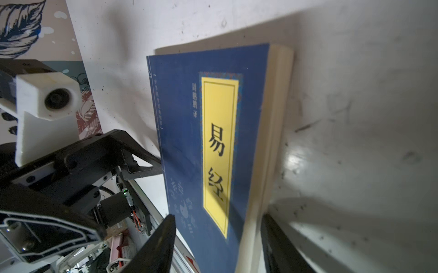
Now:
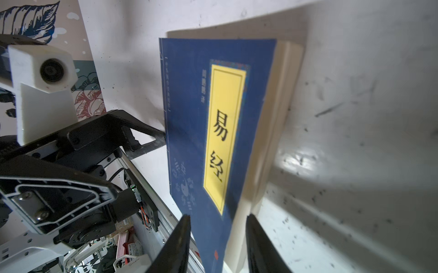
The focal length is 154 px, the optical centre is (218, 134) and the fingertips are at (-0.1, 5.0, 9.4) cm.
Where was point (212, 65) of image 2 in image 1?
[202, 77]
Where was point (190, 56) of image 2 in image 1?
[178, 71]
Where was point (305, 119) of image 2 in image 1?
[286, 133]
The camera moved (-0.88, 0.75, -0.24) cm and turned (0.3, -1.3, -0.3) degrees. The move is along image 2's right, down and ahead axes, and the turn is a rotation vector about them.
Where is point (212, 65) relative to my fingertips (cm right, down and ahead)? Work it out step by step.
In image 1: (202, 77)
Lens distortion: small
With the camera's turn undone = (202, 77) rotated by (-0.3, 1.3, 0.3) degrees = (206, 78)
Parallax in y = 78 − 65 = 13 px
Pixels from centre = 78 − 134 = -56 px
Depth = (focal length × move down − pixels from centre × move ahead) ÷ parallax = (154 × 0.75 − (-56) × (-0.24)) ÷ 13 = (115.5 − 13.44) ÷ 13 = 102.06 ÷ 13 = 7.9 cm
Right of the camera ≈ -0.3 cm
Down from the camera ≈ -3.3 cm
From the fingertips = (right, down, depth) − fingertips = (-0.3, -3.3, 7.9) − (-0.1, 5.0, 9.4) = (-0.2, -8.3, -1.5) cm
Between the fingers? no
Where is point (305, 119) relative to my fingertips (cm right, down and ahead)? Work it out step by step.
In image 1: (286, 133)
Lens distortion: small
With the camera's turn undone = (286, 133) rotated by (-0.3, 1.3, 0.3) degrees = (290, 134)
Parallax in x = 290 − 305 = -15 px
Pixels from centre = 290 − 218 = 72 px
Depth = (focal length × move right − pixels from centre × move ahead) ÷ parallax = (154 × (-0.88) − 72 × (-0.24)) ÷ (-15) = (-135.52 − (-17.28)) ÷ (-15) = -118.24 ÷ (-15) = 7.9 cm
Right of the camera = (x − centre x) × depth ÷ focal length = (305 − 218) × 7.9 ÷ 154 = 4.5 cm
Down from the camera = (y − centre y) × depth ÷ focal length = (119 − 134) × 7.9 ÷ 154 = -0.8 cm
From the fingertips = (right, down, depth) − fingertips = (4.5, -0.8, 7.9) − (-0.1, 5.0, 9.4) = (4.6, -5.8, -1.5) cm
Between the fingers? no
